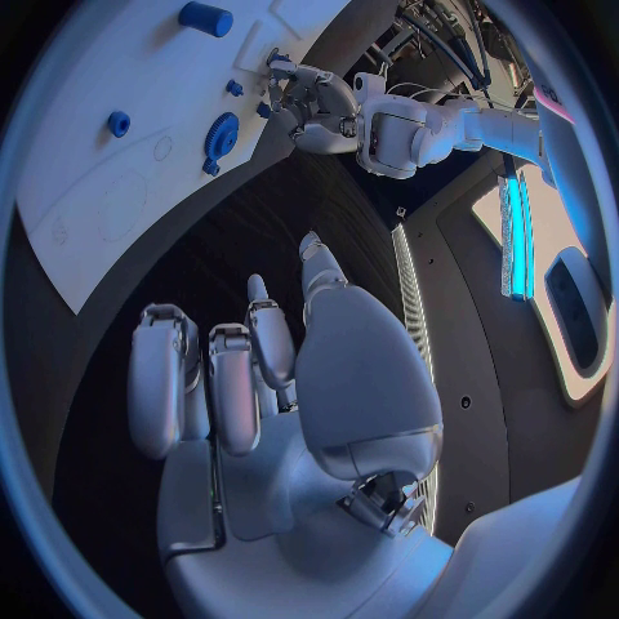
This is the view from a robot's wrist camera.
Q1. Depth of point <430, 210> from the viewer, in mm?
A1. 2281

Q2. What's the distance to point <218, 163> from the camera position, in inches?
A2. 9.2

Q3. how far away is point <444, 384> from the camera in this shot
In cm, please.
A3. 109.3

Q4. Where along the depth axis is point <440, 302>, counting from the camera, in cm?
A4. 148.5

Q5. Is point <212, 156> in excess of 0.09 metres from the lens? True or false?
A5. True.

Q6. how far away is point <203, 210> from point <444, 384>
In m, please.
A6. 1.694

